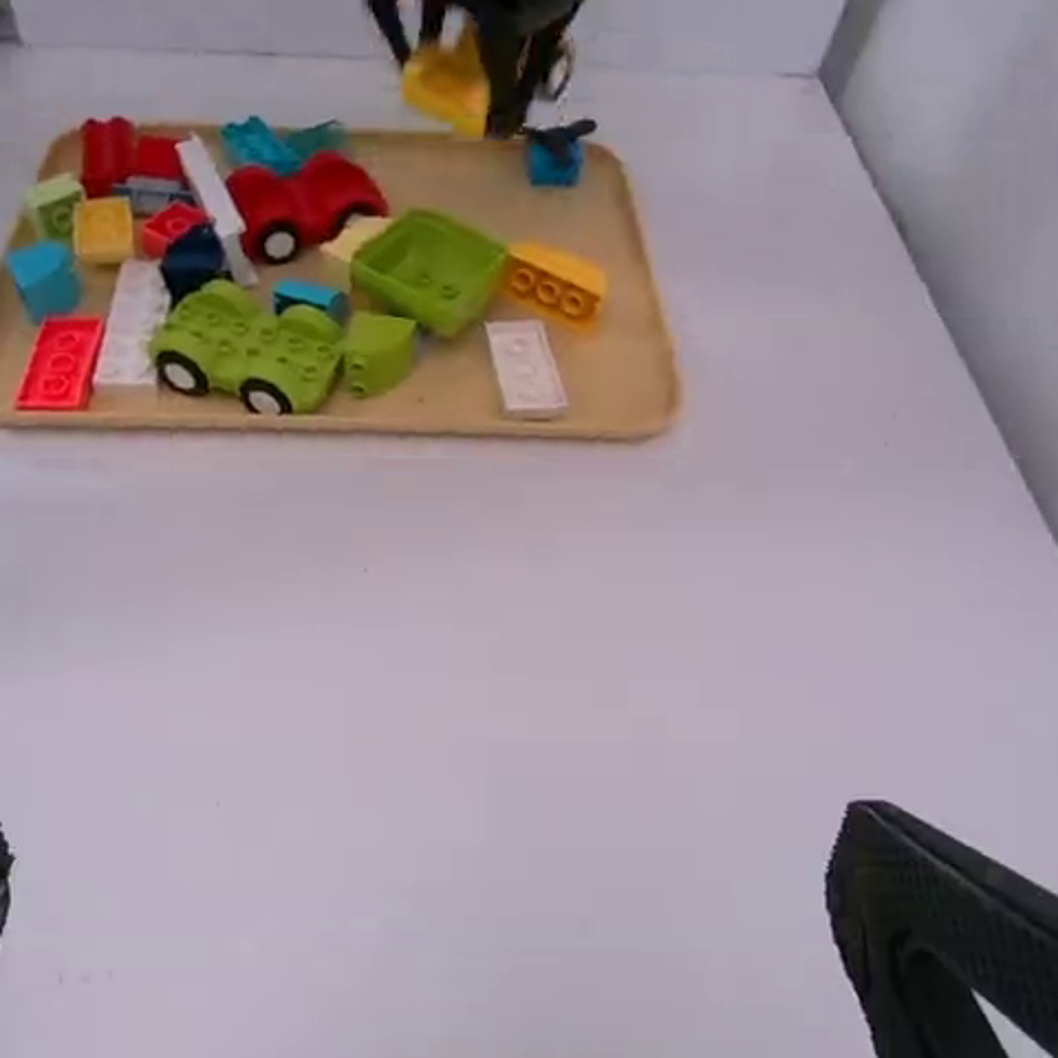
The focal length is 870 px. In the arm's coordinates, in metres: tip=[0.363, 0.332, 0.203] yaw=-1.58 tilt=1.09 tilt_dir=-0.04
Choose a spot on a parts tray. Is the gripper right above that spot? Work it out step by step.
Parts tray: at (627, 364)
Spot straight below the gripper: below the picture
Gap right in the picture ≈ 0.126 m
Gap up in the picture ≈ 0.334 m
Picture right, in the arm's axes = (cos(yaw), sin(yaw)) = (cos(-1.58), sin(-1.58)) = (-0.009, -1.000)
Picture up, in the arm's axes = (-sin(yaw), cos(yaw)) = (1.000, -0.009)
Move = gap right × picture right + gap up × picture up = 0.126 × (-0.009, -1.000) + 0.334 × (1.000, -0.009) = (0.333, -0.129) m
Target = tip + move = (0.363, 0.332) + (0.333, -0.129) = (0.696, 0.203) m
Distance to move = √(0.333² + (-0.129)²) = 0.357 m
Lined up (within 0.02 m)? 0.357 ≥ 0.02, so no
